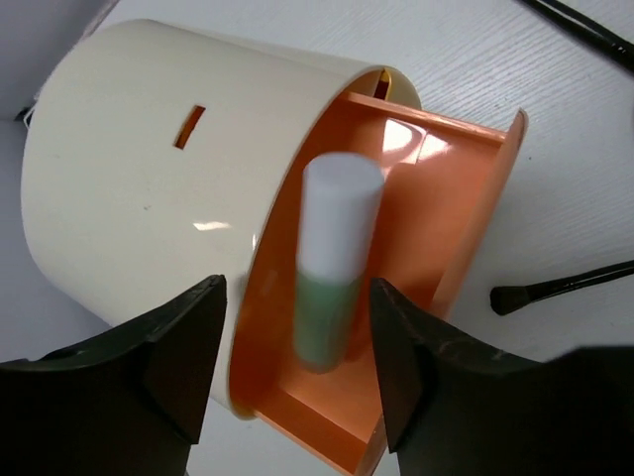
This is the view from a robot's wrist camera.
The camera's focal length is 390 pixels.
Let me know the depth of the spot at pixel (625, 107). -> Its depth is about 29.6 centimetres.
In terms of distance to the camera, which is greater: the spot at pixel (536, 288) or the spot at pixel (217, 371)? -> Looks like the spot at pixel (536, 288).
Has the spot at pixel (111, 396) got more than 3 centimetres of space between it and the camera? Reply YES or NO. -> YES.
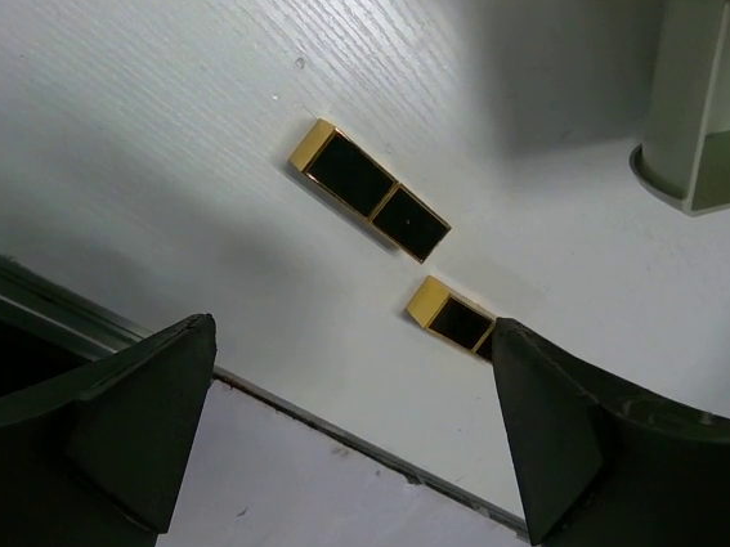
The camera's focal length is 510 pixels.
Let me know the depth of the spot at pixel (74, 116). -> Its depth is about 18.3 centimetres.
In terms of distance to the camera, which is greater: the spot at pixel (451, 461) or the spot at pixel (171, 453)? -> Looks like the spot at pixel (451, 461).
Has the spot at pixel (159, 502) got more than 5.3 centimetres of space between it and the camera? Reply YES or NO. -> YES.
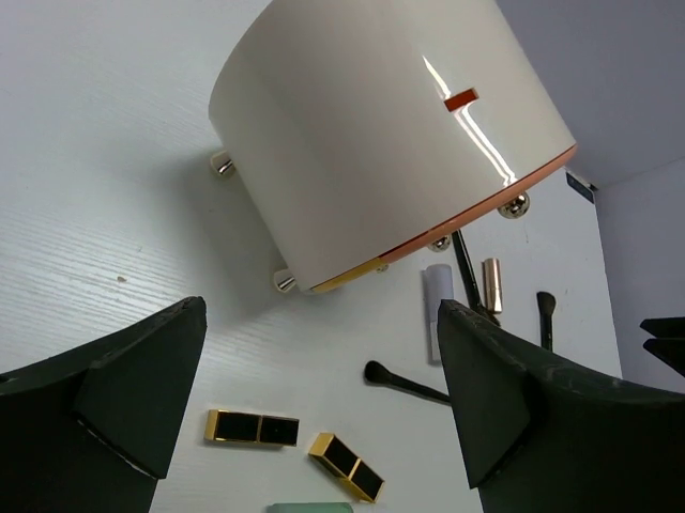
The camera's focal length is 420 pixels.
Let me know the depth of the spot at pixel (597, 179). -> Its depth is about 94.7 centimetres.
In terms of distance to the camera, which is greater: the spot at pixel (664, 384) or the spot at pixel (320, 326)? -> Looks like the spot at pixel (664, 384).
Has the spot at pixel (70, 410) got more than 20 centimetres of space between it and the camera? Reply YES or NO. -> NO.
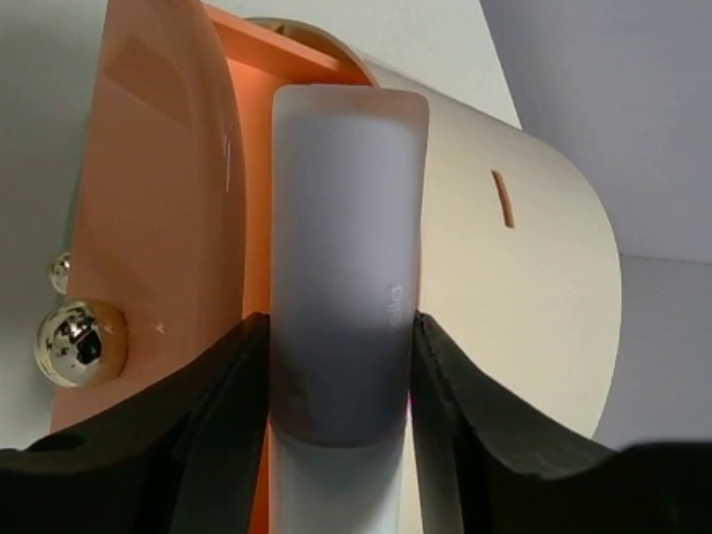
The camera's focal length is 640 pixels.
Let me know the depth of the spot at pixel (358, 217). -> Its depth is about 12.3 centimetres.
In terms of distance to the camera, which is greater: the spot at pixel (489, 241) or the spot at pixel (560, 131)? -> Looks like the spot at pixel (560, 131).
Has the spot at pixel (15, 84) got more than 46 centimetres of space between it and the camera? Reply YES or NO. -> NO.
